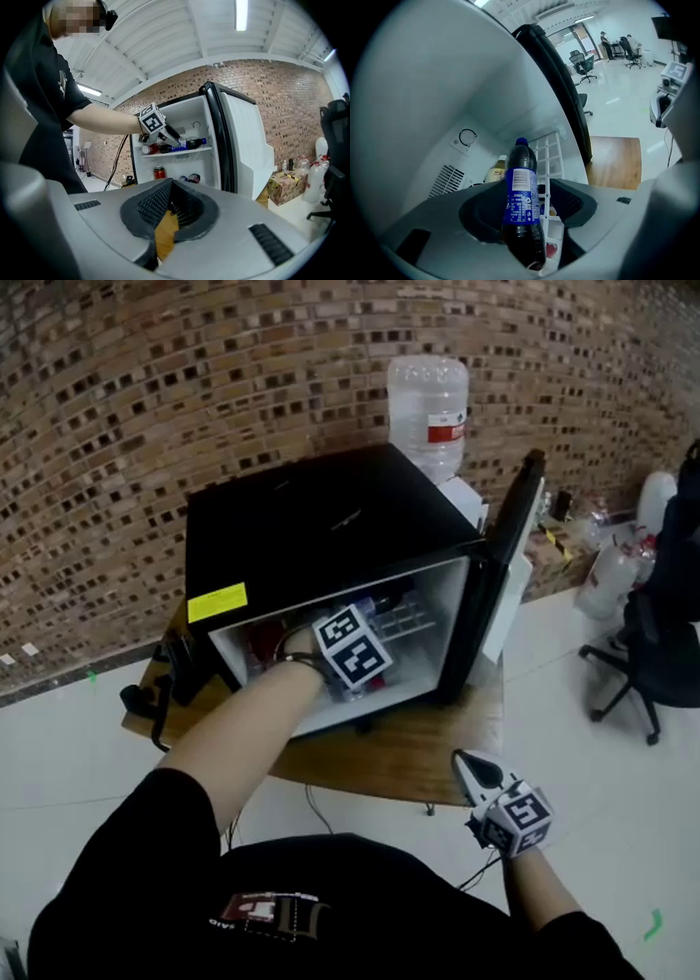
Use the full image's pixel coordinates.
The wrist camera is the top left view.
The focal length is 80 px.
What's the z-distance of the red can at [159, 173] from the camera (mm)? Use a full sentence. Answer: Measured from the camera, the red can at [159, 173] is 569 mm away.
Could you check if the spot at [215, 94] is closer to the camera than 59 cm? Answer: yes
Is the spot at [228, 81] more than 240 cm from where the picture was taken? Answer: no
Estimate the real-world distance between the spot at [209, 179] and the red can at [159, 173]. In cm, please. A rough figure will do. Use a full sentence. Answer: The vector from the spot at [209, 179] to the red can at [159, 173] has a length of 35 cm.
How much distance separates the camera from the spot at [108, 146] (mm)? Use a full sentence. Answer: The camera sees the spot at [108, 146] at a depth of 2569 mm.
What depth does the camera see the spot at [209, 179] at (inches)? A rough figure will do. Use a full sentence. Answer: From the lens, the spot at [209, 179] is about 20 in away.
